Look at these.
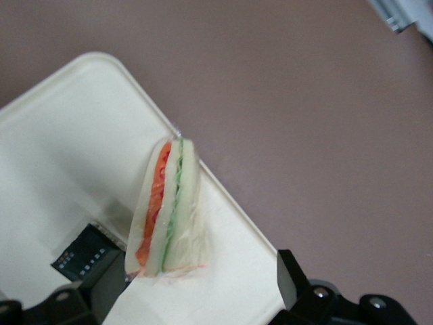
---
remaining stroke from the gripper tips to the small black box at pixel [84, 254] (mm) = 102
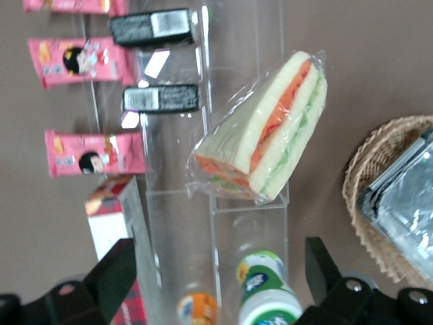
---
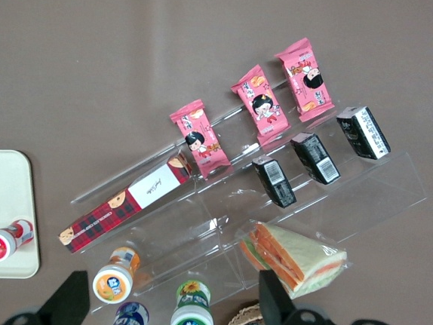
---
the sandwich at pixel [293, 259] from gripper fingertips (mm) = 214
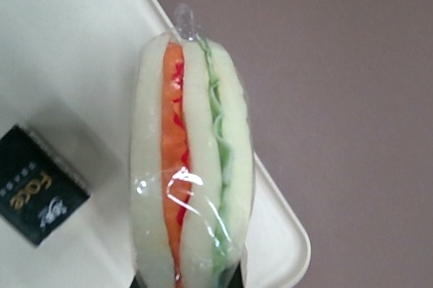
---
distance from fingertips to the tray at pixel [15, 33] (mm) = 234
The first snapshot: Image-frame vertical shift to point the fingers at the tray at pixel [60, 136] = up
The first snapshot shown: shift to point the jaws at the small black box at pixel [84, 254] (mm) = 128 left, 53 down
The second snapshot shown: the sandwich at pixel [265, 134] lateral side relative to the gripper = right
